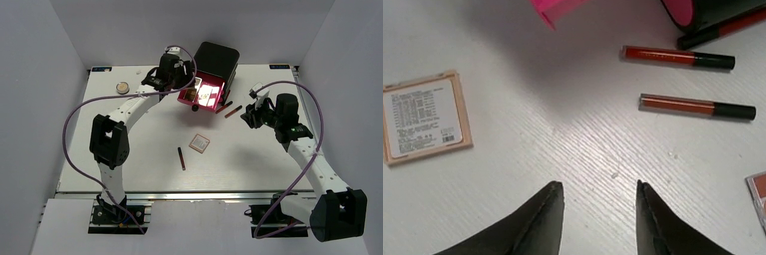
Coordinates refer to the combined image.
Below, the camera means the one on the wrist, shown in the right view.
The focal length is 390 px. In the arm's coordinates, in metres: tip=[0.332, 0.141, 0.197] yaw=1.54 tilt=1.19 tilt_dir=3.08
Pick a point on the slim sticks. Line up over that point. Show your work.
Slim sticks: at (677, 57)
Where the gripper would land: (591, 233)
Offset right in the picture ≈ 0.074 m
Offset up in the picture ≈ 0.157 m
Picture right, in the arm's axes = (cos(yaw), sin(yaw)) = (cos(1.54), sin(1.54)) = (0.031, 1.000)
Picture up, in the arm's axes = (-sin(yaw), cos(yaw)) = (-1.000, 0.031)
Move = offset right × picture right + offset up × picture up = 0.074 × (0.031, 1.000) + 0.157 × (-1.000, 0.031) = (-0.155, 0.079) m
Target = tip + move = (0.332, 0.141) + (-0.155, 0.079) = (0.177, 0.220) m
Distance to move = √((-0.155)² + 0.079²) = 0.174 m
Lined up before moving (within 0.02 m)? 0.174 ≥ 0.02, so no
